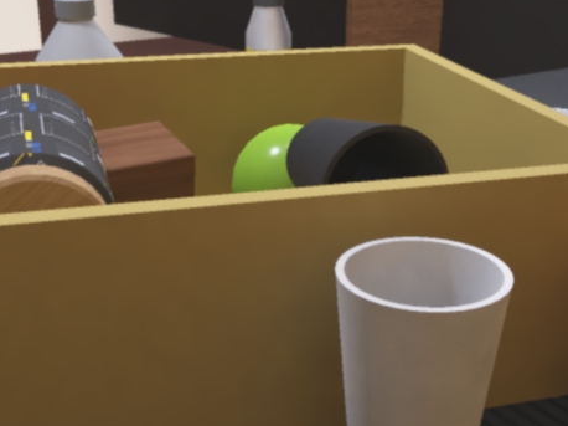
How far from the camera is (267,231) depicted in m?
0.373

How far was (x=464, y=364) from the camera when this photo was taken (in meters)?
0.324

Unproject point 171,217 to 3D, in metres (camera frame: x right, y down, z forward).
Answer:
(-0.045, 0.002, 0.359)

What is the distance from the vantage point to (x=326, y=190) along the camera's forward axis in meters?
0.380

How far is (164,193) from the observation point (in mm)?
553

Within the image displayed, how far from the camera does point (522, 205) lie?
1.323 ft

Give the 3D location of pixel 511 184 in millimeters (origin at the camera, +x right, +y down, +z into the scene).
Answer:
(101, -13, 398)

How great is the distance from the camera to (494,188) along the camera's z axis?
1.298ft

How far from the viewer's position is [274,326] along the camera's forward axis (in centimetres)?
39.0

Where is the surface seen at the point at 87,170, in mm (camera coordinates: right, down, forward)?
(-90, -19, 414)

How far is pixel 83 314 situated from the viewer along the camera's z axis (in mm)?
363

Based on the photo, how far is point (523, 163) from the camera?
522 millimetres
